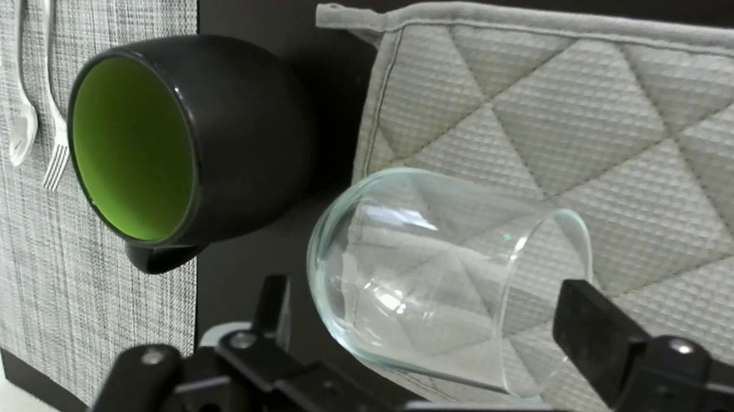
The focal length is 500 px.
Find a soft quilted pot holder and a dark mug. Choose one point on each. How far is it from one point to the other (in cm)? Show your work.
Soft quilted pot holder: pixel (620, 136), depth ≈ 20.8 cm
Dark mug: pixel (255, 136), depth ≈ 22.3 cm
Difference across the image ≈ 15.5 cm
Depth difference = 22.3 − 20.8 = 1.5 cm
Straight-line distance = √(difference across the image² + depth difference²) = √(15.5² + 1.5²) = 15.6 cm
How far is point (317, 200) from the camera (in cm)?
30.2
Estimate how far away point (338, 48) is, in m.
0.268
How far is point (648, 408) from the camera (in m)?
0.088
